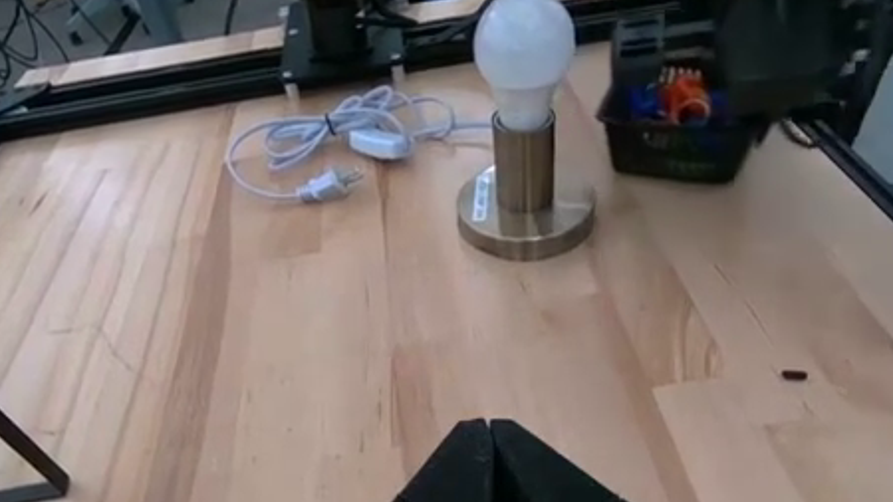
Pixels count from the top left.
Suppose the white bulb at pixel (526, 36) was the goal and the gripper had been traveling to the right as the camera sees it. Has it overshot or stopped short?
stopped short
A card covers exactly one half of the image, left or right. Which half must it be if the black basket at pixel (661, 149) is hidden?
right
